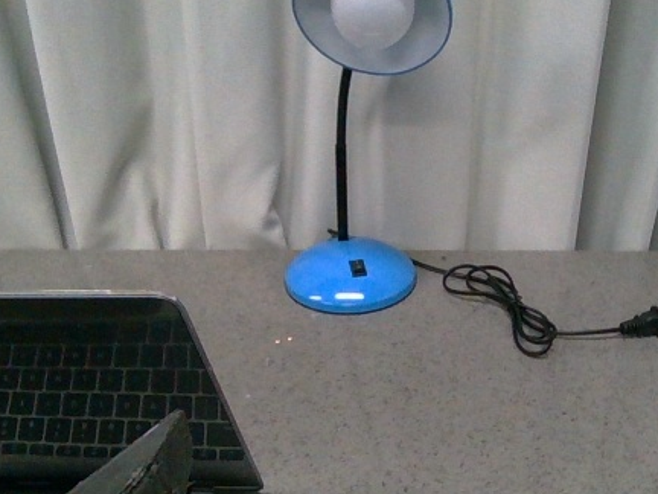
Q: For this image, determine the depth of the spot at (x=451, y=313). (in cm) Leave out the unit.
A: 59.4
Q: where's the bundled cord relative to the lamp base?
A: It's lying on the surface to the right of the lamp base.
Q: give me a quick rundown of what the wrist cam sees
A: A blue desk lamp with a black gooseneck stands on a speckled grey surface, with pale curtains behind it. Its black cord is bundled off to the right, and part of an open laptop with a dark keyboard is at the lower left. A dark, pointed piece pokes in at the bottom edge in front of the keyboard.
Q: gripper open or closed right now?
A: Can't tell, only one dark pointed piece that might be a finger shows at the bottom edge.
